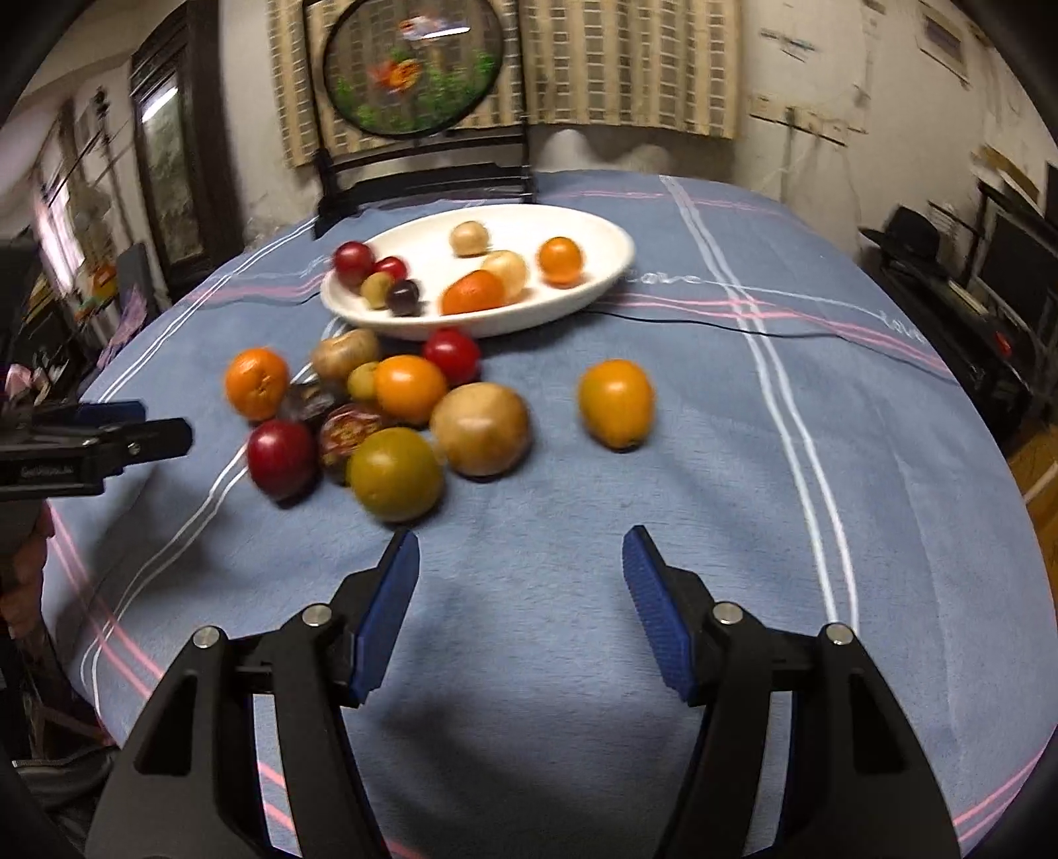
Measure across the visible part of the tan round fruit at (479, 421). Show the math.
Physical size ≈ 4.3 cm
Edges: (461, 386), (506, 470)
Size in the image = √((506 − 461)² + (470 − 386)²) = 95 px
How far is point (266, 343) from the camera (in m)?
0.29
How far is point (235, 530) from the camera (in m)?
0.17
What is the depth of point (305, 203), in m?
1.22
